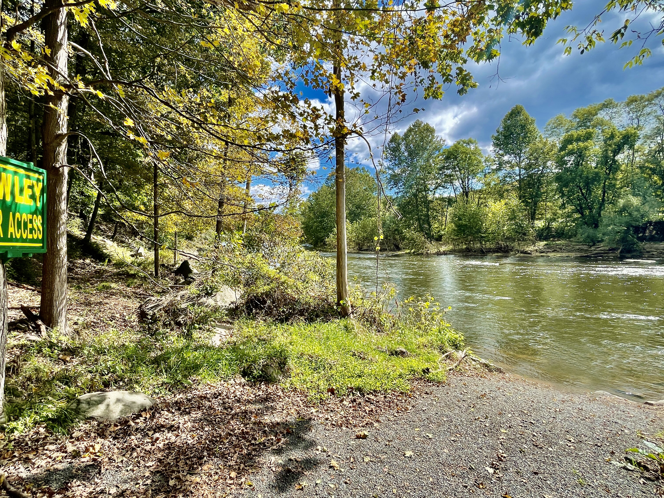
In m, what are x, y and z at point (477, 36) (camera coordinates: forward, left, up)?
(4.00, -1.81, 2.68)

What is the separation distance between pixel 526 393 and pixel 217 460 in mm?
4774

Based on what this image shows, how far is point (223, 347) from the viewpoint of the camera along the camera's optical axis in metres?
5.20

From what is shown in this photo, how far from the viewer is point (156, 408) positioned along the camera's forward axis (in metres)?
3.44

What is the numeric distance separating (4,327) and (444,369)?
19.4ft

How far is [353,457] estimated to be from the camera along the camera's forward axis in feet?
10.1

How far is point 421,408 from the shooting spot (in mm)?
4227

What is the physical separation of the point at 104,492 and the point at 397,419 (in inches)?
119

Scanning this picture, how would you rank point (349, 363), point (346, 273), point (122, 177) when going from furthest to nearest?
point (122, 177) > point (346, 273) > point (349, 363)

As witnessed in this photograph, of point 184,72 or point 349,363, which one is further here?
point 184,72

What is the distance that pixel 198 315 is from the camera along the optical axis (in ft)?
21.4

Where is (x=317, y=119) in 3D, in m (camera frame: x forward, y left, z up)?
(3.36, 0.18, 1.41)

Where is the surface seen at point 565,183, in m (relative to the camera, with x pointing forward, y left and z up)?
(33.80, -24.35, 6.89)

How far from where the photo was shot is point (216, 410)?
3645 mm

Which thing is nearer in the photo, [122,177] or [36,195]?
[36,195]

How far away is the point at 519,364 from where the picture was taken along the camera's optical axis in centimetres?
713

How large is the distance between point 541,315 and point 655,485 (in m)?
8.89

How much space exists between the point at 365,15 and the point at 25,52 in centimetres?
313

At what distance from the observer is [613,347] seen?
7.96 m

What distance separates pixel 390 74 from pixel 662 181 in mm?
40362

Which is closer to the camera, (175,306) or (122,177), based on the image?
(175,306)

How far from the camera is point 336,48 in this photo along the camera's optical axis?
3.36 m

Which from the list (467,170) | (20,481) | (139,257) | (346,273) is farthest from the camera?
(467,170)
